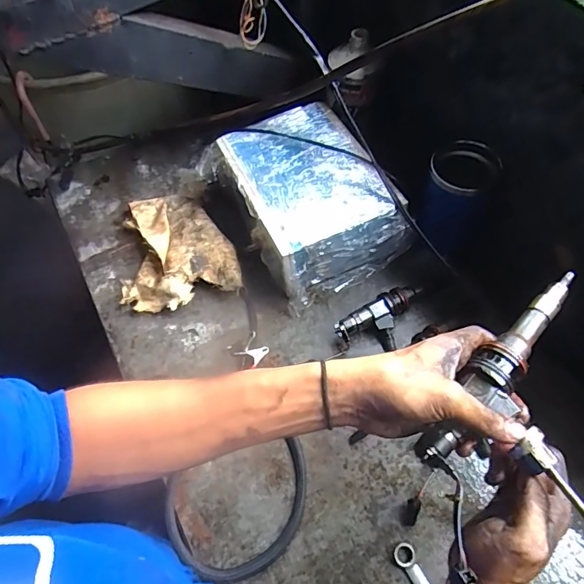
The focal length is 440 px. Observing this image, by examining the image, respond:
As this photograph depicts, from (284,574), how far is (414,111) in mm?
612

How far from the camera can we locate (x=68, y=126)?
3.430ft

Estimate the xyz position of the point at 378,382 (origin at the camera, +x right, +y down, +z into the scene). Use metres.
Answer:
(0.061, 0.064, 0.314)

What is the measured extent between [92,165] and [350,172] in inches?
19.67

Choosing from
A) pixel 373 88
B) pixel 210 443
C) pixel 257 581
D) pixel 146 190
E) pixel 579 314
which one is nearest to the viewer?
pixel 210 443

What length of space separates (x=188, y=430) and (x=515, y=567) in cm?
24.3

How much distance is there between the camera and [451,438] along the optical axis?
0.328 metres

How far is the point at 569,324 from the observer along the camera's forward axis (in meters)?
0.576

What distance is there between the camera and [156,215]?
0.729 meters

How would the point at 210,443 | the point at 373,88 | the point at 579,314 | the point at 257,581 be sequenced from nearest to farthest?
1. the point at 210,443
2. the point at 257,581
3. the point at 579,314
4. the point at 373,88

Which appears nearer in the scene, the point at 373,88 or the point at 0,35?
the point at 0,35

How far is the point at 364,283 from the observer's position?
66.2 centimetres

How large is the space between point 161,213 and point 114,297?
6.19 inches

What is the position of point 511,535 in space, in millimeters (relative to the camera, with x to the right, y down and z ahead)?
(149, 165, 301)

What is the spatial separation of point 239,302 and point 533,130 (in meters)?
0.435

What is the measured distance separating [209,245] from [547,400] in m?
0.530

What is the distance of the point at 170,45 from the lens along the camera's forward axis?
0.610 metres

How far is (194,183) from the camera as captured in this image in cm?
79.0

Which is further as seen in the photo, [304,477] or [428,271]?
[428,271]

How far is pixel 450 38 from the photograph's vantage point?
53.2 cm

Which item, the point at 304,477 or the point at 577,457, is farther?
the point at 577,457

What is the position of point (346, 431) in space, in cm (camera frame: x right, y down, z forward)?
(6.9, 17.6, 56.2)

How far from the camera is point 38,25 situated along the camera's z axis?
50.4 centimetres
